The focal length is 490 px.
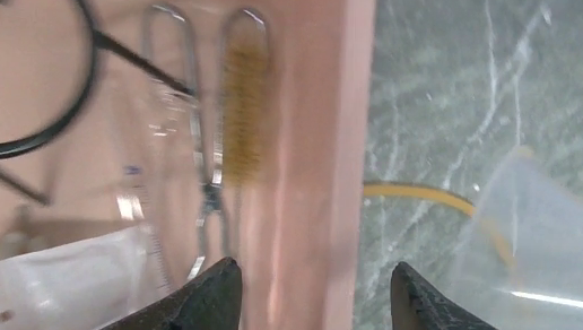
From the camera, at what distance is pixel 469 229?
1.136 feet

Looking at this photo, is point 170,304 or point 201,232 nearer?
point 170,304

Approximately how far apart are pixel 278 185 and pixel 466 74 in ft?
0.518

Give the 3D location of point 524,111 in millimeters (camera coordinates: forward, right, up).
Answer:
(355, 175, 40)

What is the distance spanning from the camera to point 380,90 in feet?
1.113

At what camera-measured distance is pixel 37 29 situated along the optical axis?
306 mm

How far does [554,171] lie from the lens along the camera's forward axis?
358 millimetres

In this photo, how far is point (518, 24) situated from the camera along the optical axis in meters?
0.356

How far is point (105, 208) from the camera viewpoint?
0.307m

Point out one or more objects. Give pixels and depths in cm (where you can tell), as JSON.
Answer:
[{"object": "brush", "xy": [245, 105], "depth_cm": 32.4}, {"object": "black wire ring", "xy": [93, 54]}]

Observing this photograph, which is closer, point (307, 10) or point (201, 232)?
point (307, 10)

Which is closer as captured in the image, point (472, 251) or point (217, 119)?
point (217, 119)

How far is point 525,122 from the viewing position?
0.355 m

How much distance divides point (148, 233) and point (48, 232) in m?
0.057

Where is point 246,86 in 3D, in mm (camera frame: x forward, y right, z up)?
(323, -28, 50)

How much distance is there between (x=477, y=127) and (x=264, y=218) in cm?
16.7

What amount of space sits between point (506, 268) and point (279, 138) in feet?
0.641

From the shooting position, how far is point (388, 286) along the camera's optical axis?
0.336m
